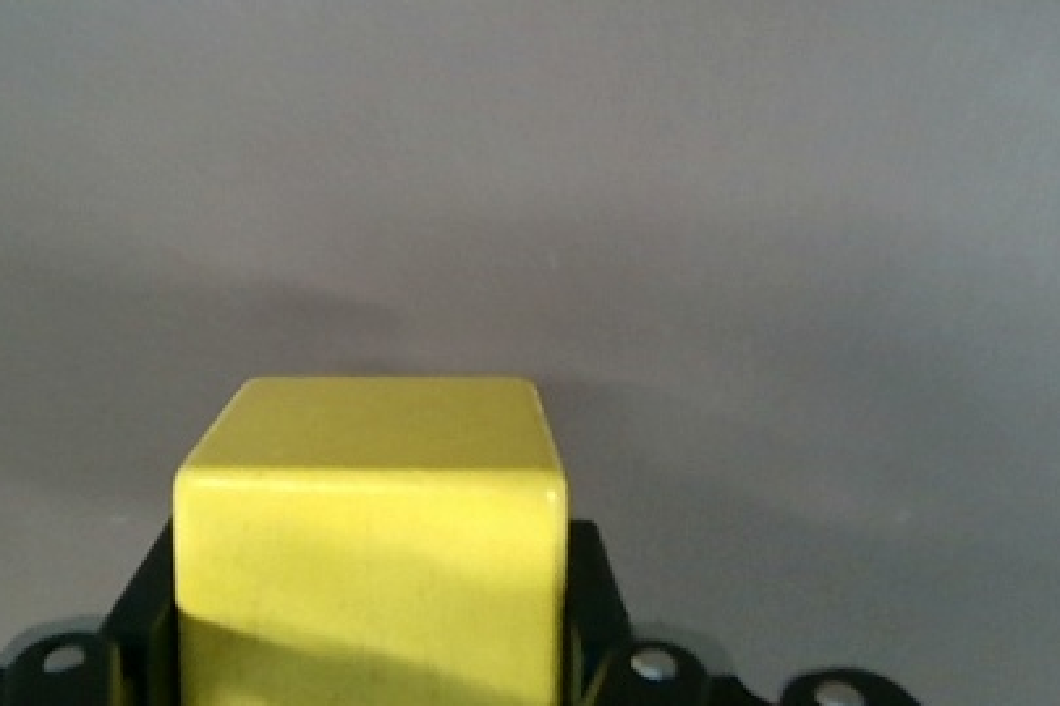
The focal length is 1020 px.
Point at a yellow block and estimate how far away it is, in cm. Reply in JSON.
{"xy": [365, 524], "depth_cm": 13.1}
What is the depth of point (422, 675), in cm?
13.2
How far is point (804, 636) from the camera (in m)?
0.230
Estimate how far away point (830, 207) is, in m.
0.213
